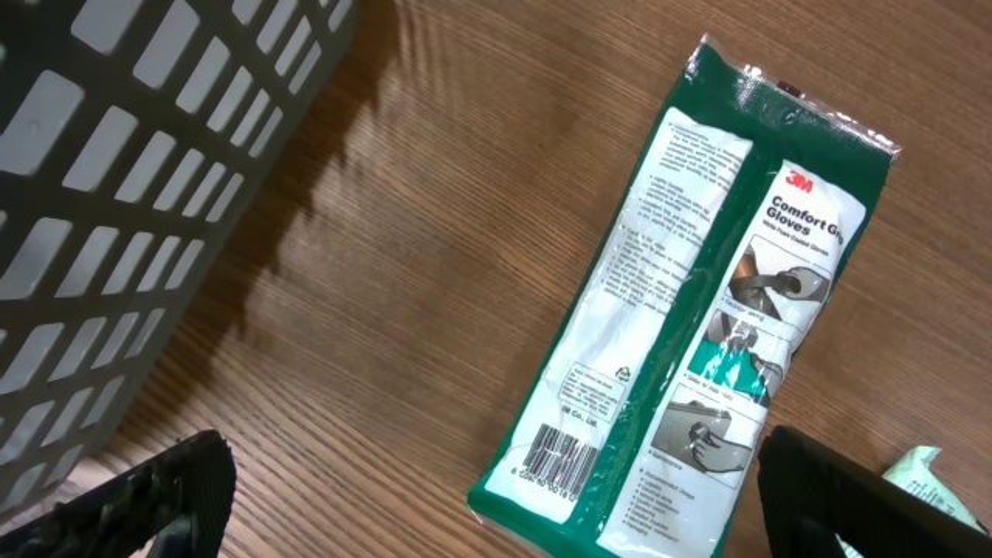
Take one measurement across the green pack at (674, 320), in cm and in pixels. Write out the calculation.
Real size ≈ 12.1 cm
Edge pixels: (587, 276), (784, 375)
Size in pixels = √((784 − 587)² + (375 − 276)²) = 220 px
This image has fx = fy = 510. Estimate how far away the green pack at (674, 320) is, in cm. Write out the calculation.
Depth = focal length × real size / size in pixels = 510 × 12.1 / 220 = 28.1 cm
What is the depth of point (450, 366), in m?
0.29
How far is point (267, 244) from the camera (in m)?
0.29
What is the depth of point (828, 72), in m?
0.30
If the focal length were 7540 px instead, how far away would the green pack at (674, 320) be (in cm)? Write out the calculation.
Depth = focal length × real size / size in pixels = 7540 × 12.1 / 220 = 414.7 cm
